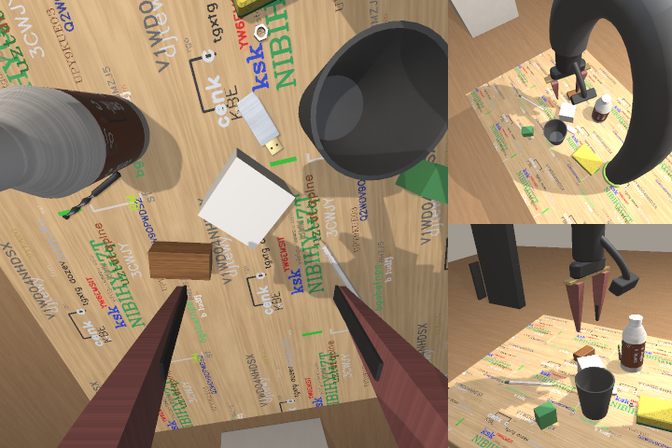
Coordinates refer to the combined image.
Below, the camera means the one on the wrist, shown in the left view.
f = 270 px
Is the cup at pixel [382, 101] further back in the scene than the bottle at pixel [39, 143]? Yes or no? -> Yes
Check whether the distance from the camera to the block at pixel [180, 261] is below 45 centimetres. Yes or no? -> Yes
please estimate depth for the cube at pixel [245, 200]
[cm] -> About 20.5 centimetres
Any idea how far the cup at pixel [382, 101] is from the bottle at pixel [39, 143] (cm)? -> About 22.0 centimetres
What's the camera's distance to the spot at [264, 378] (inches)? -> About 14.0 inches
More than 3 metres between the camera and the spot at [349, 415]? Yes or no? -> No
